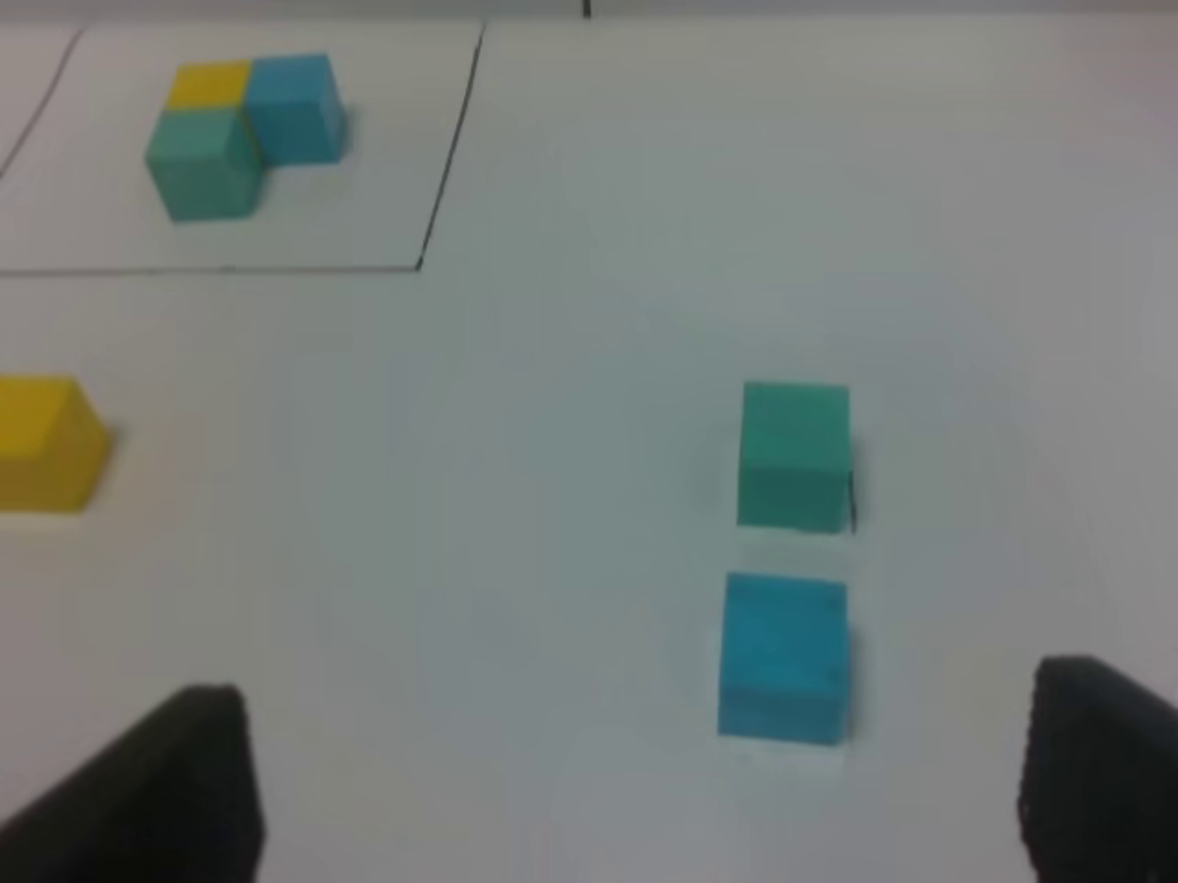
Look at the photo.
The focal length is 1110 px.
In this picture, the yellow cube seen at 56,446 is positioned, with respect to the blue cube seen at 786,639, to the left.
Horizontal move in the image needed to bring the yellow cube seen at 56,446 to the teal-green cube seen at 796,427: right.
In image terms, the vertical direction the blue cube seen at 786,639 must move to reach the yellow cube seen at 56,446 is up.
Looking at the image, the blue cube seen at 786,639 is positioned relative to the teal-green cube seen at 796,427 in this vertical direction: down.
